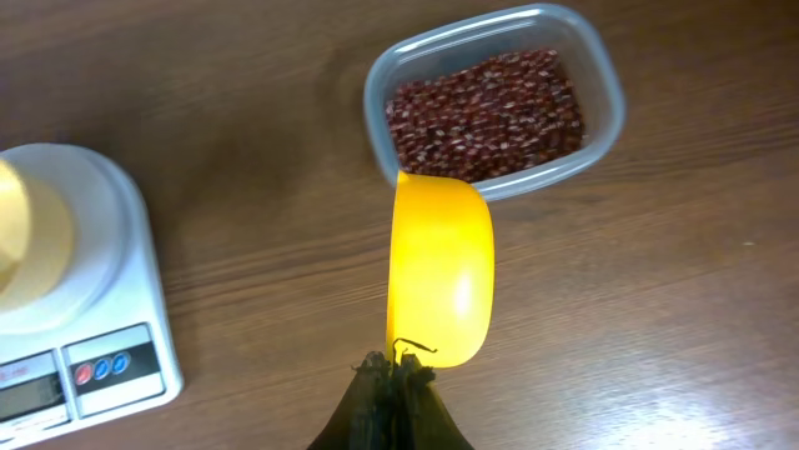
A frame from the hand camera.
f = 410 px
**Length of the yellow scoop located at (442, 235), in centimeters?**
roughly 5.0 cm

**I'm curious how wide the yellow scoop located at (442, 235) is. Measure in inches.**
roughly 1.0 in

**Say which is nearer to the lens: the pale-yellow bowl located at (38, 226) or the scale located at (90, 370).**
the pale-yellow bowl

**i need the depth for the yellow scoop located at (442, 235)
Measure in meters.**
roughly 0.102 m

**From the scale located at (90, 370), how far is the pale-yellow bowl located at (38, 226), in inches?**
roughly 4.6 in

